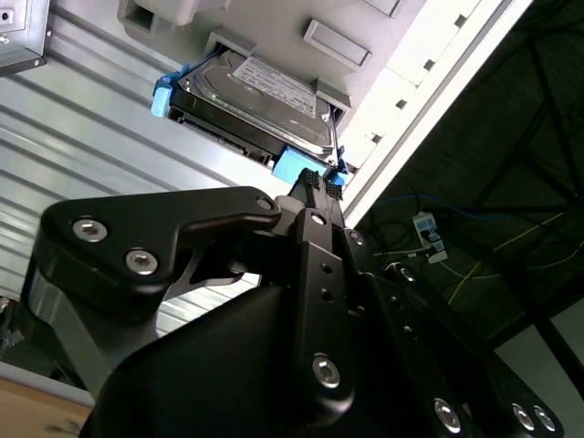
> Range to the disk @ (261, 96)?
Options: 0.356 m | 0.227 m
0.227 m
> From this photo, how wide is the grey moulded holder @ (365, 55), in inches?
0.7 in
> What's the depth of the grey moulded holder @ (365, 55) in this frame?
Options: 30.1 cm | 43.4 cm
30.1 cm
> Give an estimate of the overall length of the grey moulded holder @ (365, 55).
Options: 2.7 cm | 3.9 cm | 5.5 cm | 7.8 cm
5.5 cm
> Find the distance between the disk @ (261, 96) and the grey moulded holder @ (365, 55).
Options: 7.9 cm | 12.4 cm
12.4 cm
